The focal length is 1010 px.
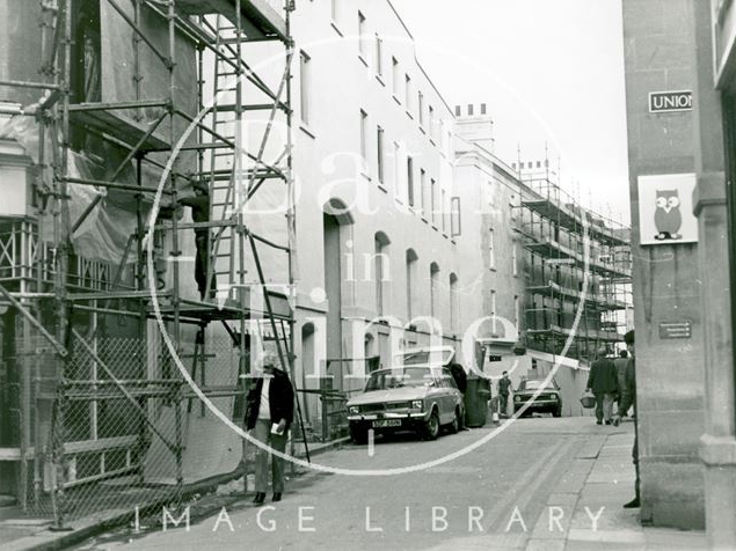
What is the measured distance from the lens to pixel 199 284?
46.3ft

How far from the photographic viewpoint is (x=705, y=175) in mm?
6943

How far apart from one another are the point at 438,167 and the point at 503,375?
9095mm

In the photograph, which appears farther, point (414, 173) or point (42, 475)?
point (414, 173)

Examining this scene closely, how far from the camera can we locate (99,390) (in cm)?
1262

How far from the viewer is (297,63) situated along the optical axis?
22.5m

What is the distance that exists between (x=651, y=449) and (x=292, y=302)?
7.45 metres

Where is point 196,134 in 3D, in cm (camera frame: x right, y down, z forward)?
(-263, -216, 1540)

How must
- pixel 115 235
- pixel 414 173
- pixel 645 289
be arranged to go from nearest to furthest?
pixel 645 289
pixel 115 235
pixel 414 173

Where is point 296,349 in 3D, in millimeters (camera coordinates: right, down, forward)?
(-1524, 1561, 21327)

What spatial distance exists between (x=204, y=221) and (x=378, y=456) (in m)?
5.58

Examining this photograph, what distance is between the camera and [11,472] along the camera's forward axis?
11623 mm

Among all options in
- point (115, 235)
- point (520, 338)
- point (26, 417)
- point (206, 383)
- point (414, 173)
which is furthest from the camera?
point (520, 338)

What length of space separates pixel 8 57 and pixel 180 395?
450cm

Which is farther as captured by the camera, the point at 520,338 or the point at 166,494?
the point at 520,338

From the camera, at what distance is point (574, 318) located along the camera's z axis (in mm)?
62539

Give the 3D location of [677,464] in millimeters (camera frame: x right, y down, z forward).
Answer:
(2741, 1679, 8908)

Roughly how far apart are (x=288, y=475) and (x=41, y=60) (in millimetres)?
6520

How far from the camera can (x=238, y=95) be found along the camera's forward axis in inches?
549

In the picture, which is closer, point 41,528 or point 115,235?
point 41,528

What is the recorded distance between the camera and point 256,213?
755 inches

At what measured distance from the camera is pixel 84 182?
10.9 m

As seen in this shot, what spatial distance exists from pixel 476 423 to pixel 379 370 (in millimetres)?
4478
